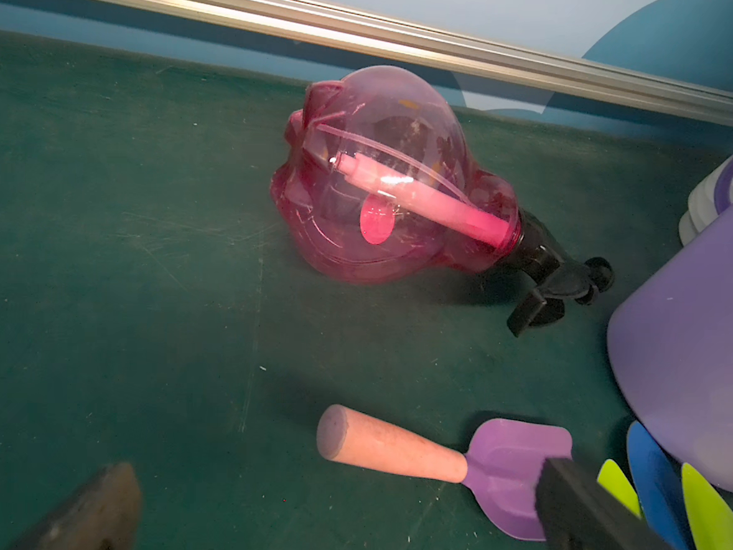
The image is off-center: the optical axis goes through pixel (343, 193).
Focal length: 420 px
Estimate the purple shovel's position minus the fingertip point, component-wise along the camera axes x right, y down, z forward, in inches. -> (4.2, 3.6, 7.0)
What is the position of the pink spray bottle relative to the gripper's fingertip point, as x, y, z in inches with camera axes x right, y down, z forward? -> (1.1, -2.7, 6.2)
